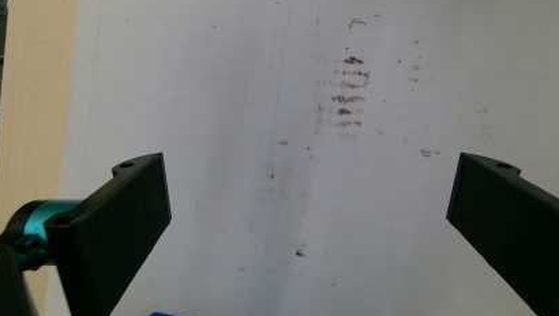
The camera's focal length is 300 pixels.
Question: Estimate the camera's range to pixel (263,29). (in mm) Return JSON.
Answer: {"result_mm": 263}

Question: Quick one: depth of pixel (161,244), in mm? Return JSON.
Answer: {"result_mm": 284}

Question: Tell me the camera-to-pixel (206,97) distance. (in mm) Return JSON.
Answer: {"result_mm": 272}

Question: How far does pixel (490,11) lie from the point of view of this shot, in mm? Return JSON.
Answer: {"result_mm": 245}

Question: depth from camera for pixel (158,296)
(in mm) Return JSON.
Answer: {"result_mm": 288}

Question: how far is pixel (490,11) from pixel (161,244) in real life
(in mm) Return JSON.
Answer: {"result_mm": 358}

